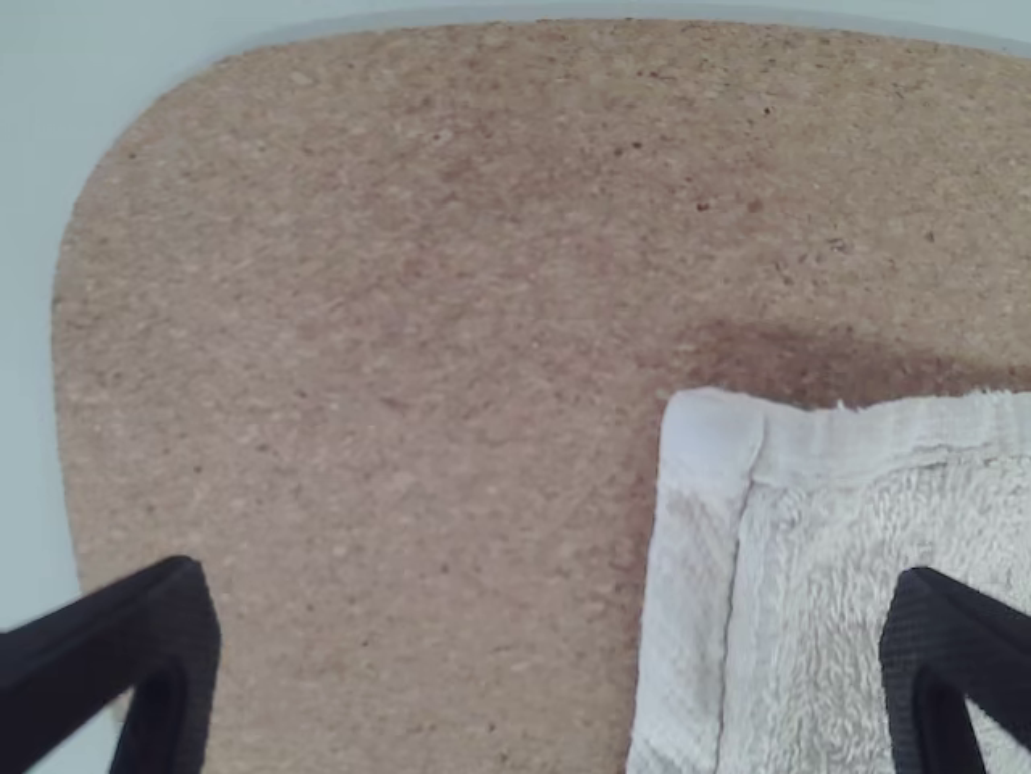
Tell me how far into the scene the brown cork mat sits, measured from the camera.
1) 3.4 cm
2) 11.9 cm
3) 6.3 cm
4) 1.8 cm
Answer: 2
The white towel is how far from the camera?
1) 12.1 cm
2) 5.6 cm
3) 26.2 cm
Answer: 1
